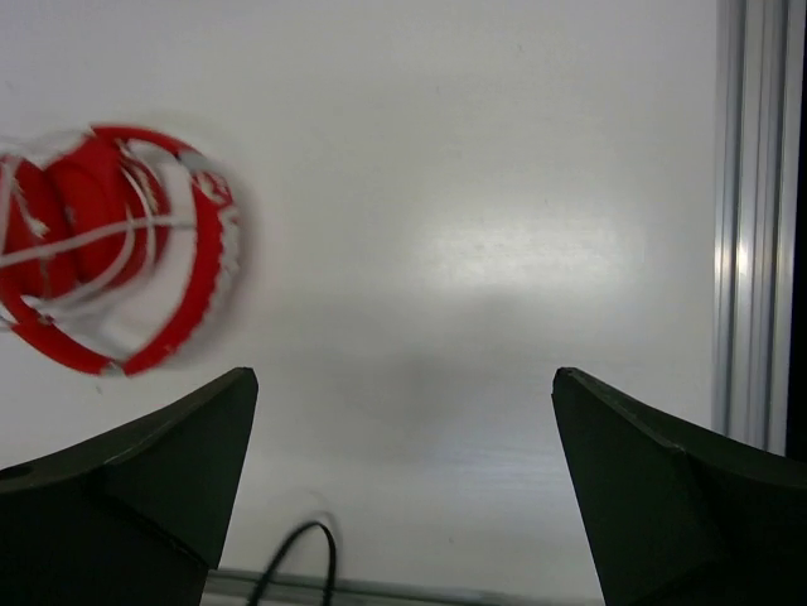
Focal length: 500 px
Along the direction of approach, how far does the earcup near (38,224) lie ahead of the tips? 0.153 m
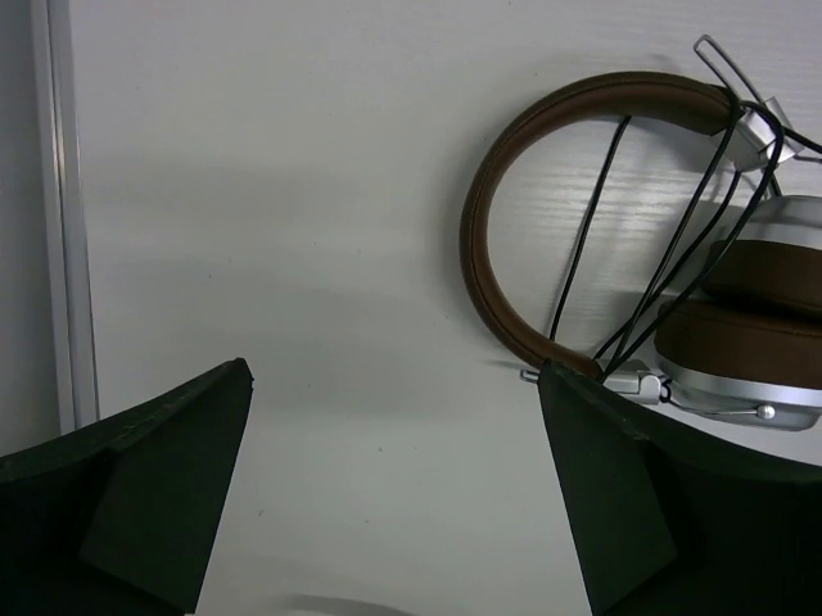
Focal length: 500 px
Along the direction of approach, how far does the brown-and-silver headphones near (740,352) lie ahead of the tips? 0.031 m
